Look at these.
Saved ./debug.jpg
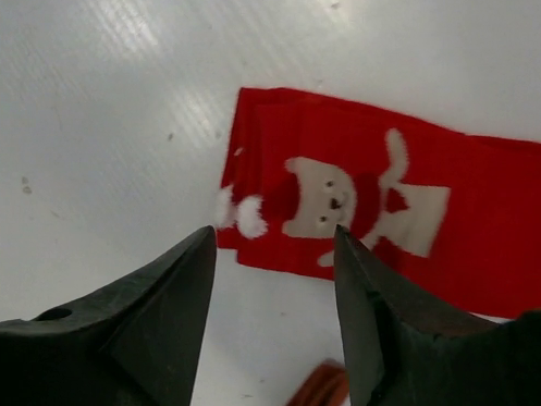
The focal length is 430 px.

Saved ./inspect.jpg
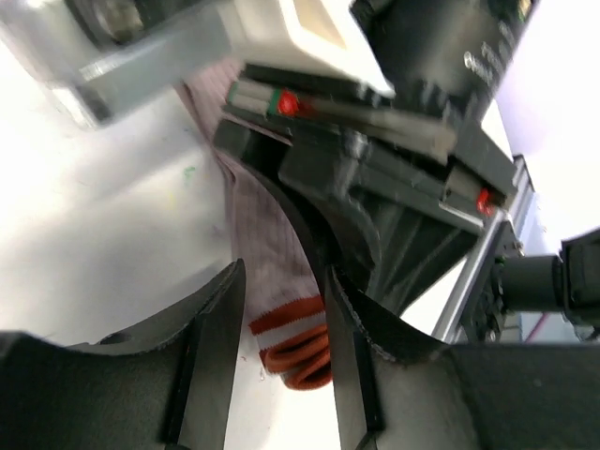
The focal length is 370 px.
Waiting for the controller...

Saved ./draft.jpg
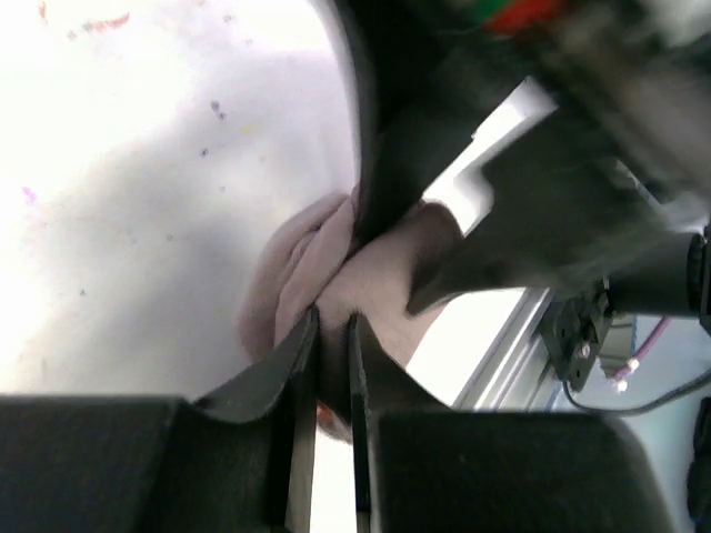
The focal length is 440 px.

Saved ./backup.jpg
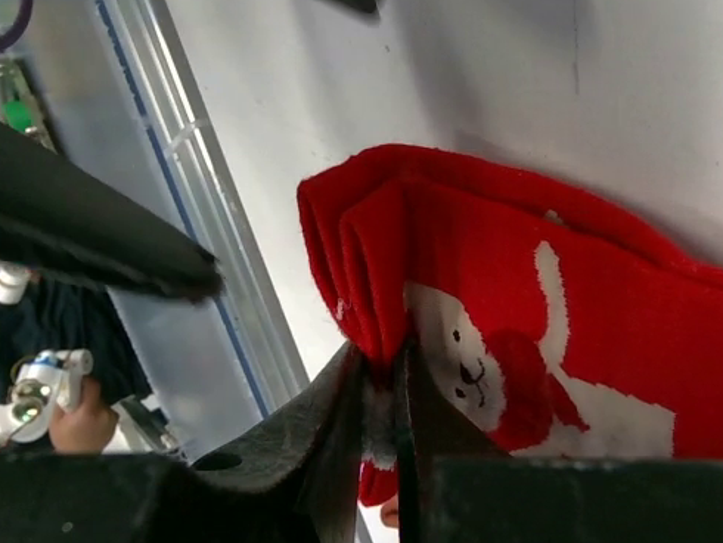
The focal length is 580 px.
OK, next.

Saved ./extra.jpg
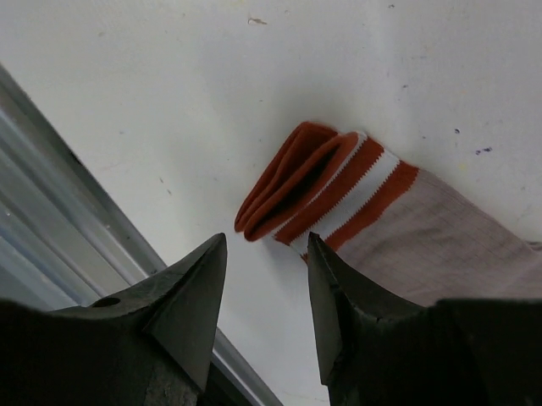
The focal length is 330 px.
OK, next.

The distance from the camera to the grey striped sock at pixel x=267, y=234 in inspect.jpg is 19.5 cm.
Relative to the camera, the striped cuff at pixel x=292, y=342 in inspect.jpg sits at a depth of 16.4 cm.
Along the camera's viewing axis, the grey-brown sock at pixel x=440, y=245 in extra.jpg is 16.5 cm out.
